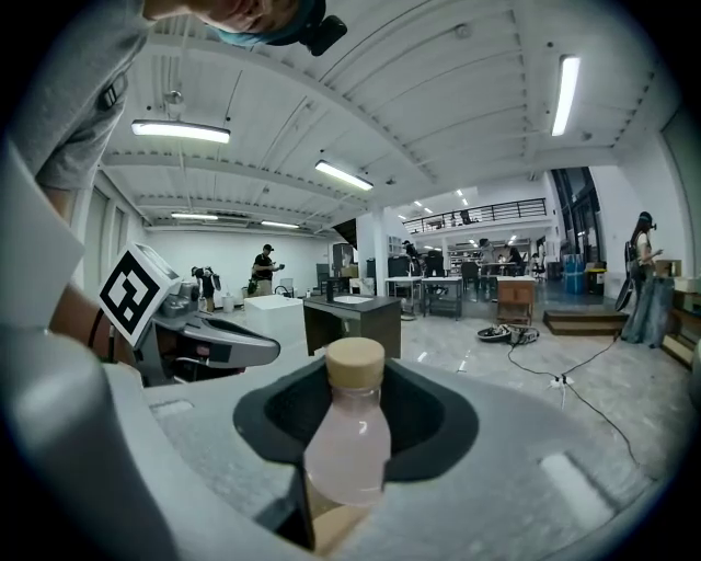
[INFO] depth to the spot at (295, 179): 9.6 feet
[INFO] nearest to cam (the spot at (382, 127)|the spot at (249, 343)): the spot at (249, 343)
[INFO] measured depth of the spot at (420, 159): 8.2 feet
